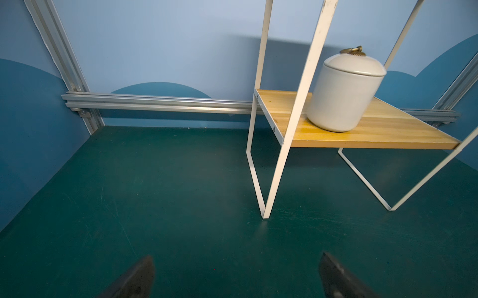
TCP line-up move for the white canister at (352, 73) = right 0.136 m and up 0.086 m
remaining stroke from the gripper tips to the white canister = 0.155 m
